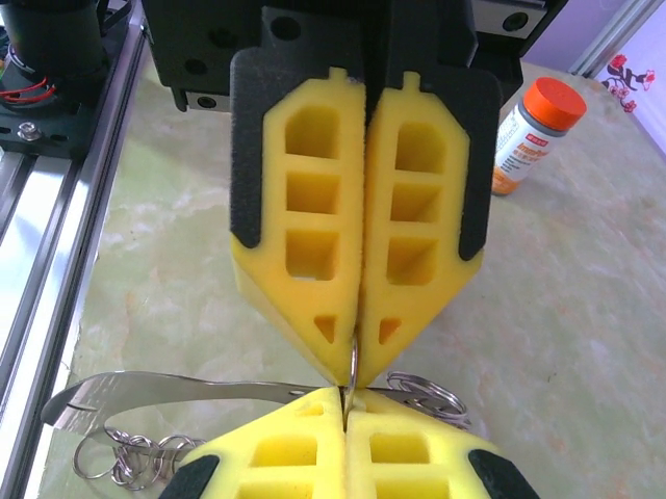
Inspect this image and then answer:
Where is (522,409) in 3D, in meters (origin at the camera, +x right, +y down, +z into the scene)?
(0.136, 0.116, 0.292)

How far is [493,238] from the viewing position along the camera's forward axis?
1.267ft

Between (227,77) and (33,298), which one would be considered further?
(33,298)

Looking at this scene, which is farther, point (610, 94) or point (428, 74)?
point (610, 94)

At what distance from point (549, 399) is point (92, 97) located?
1.426 feet

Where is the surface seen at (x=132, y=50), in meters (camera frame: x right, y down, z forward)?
(-0.196, -0.193, 0.387)

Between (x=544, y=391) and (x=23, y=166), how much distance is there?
418mm

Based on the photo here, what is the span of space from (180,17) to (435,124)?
0.060 m

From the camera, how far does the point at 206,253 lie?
288 mm

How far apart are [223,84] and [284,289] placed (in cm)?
6.6

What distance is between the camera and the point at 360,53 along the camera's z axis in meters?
0.083

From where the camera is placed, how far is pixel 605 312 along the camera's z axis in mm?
375

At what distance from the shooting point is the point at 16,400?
0.210 meters

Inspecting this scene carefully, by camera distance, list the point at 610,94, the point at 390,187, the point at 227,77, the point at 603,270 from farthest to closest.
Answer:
the point at 610,94 → the point at 603,270 → the point at 227,77 → the point at 390,187

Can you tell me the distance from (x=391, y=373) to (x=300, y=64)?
0.231 m

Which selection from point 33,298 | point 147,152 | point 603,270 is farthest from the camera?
point 603,270

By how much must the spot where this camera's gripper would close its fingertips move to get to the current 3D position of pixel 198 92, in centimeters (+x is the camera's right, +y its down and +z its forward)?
(-4.1, -8.2, 2.2)

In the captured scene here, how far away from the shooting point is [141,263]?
0.269 metres

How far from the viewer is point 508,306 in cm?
34.4

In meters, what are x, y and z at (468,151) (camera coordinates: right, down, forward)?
(0.028, -0.021, 0.085)

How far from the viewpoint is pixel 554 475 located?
0.271 metres

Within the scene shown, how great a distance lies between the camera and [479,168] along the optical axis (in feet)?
0.280

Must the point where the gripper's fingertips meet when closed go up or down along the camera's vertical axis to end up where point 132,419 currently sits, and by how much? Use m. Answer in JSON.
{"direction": "down", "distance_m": 0.056}

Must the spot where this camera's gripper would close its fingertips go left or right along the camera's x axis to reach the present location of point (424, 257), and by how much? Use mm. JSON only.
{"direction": "right", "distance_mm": 17}

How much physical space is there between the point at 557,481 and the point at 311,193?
0.964 ft

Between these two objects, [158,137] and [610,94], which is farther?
[610,94]

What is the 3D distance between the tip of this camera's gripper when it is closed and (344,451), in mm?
29
